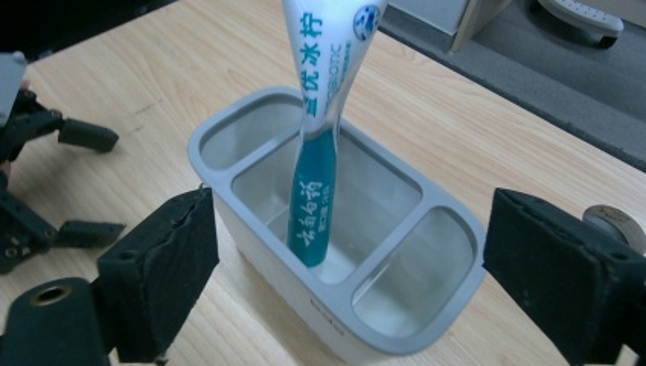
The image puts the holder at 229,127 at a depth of 7 inches.
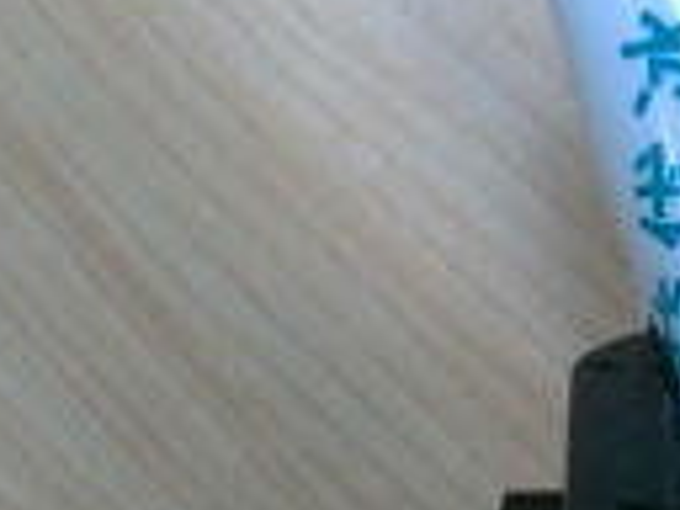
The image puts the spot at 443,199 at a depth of 6 inches.
